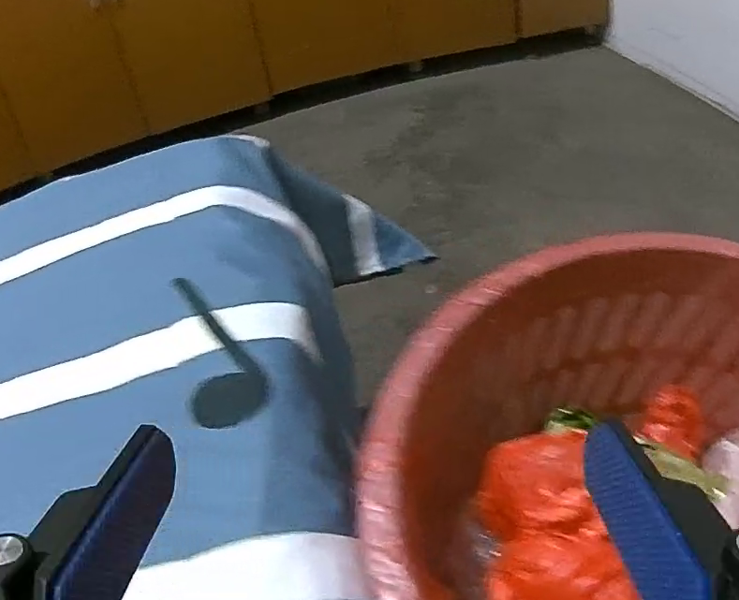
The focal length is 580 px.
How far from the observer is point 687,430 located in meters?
0.318

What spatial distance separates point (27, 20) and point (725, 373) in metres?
1.653

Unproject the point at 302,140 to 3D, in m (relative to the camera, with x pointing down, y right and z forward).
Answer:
(-0.426, -0.182, 1.506)

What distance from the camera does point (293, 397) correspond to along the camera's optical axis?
0.808ft

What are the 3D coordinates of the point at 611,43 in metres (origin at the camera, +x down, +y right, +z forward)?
(-0.879, 0.834, 1.731)

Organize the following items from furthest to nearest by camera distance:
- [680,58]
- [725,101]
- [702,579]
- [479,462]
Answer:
[680,58]
[725,101]
[479,462]
[702,579]

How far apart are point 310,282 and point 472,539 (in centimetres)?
17.4

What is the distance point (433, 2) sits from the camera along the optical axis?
4.993 ft

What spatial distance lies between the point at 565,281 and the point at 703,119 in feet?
4.646

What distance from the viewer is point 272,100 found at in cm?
165.4

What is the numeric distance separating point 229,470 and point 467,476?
0.395 feet

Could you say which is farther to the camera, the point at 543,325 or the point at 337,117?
the point at 337,117

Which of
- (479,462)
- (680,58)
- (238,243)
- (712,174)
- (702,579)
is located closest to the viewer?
(702,579)

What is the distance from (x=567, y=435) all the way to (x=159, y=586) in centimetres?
18.3

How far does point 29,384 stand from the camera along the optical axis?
0.270m

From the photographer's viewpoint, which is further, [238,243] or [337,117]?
[337,117]

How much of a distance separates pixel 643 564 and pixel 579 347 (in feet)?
0.809

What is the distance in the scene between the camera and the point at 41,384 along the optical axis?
270mm

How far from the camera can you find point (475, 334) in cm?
26.7

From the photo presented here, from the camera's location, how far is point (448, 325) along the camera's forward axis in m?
0.260

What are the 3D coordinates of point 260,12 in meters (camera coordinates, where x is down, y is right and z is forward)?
(-0.778, -0.300, 1.416)

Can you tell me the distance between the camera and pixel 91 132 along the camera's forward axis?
1483mm

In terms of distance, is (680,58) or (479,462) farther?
(680,58)
